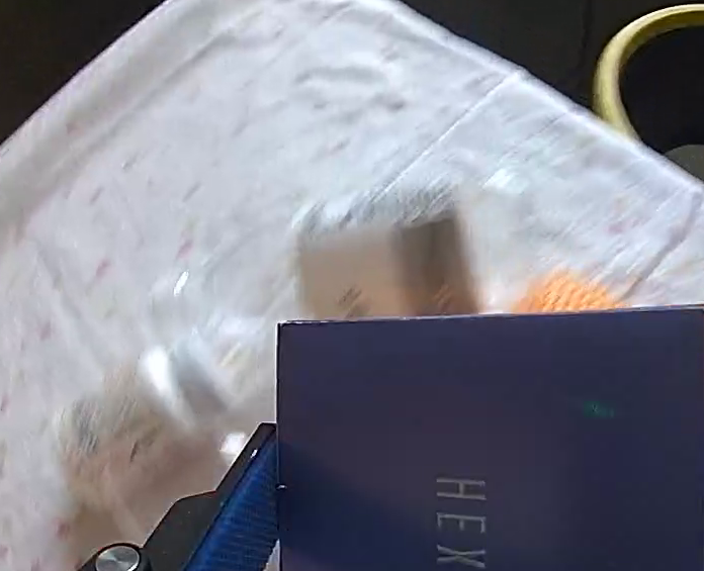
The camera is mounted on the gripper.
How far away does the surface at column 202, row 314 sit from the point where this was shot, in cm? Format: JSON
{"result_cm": 31.4}
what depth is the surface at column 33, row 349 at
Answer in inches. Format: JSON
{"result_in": 13.0}
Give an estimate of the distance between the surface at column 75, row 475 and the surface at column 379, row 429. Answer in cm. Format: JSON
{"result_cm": 19.1}
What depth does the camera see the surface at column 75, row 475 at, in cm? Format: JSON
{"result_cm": 24.2}
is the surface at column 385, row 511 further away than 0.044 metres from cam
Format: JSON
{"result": true}
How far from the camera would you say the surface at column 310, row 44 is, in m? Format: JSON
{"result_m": 0.394}
